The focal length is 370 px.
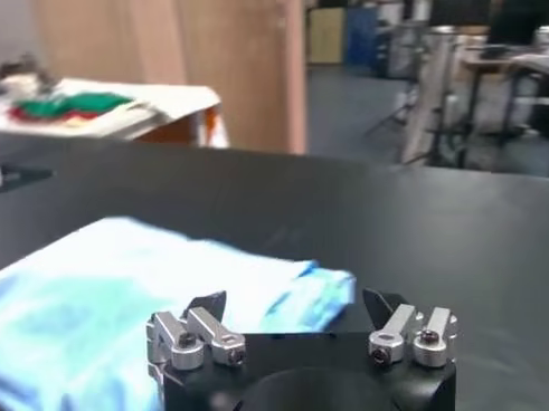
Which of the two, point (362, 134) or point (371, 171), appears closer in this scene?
point (371, 171)

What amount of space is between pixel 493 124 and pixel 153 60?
9.424 feet

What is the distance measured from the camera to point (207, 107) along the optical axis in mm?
1246

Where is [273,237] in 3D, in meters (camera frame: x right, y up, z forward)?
(-0.001, -0.035, 0.407)

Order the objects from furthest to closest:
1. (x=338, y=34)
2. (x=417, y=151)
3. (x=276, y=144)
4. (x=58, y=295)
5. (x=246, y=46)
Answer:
1. (x=338, y=34)
2. (x=417, y=151)
3. (x=276, y=144)
4. (x=246, y=46)
5. (x=58, y=295)

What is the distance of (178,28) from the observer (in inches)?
68.94

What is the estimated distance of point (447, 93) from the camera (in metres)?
2.028

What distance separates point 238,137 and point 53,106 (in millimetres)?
1188

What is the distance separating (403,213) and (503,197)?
0.140 meters

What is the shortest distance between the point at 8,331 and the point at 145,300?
0.101m

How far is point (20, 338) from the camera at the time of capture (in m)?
0.267

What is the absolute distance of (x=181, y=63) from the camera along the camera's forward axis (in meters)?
1.831

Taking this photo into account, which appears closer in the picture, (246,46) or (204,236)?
(204,236)

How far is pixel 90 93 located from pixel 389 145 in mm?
2521

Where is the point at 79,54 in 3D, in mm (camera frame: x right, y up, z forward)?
(-1106, 860, 2100)

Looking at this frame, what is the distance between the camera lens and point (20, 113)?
89.9 cm

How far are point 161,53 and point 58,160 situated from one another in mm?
1465

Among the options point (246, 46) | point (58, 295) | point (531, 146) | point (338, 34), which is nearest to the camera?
point (58, 295)

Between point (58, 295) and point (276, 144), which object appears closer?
point (58, 295)

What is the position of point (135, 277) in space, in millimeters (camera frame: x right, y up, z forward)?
(-119, -62, 315)

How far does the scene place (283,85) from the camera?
194.7 cm

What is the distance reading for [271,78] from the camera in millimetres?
1920

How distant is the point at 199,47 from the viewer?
1.803 metres
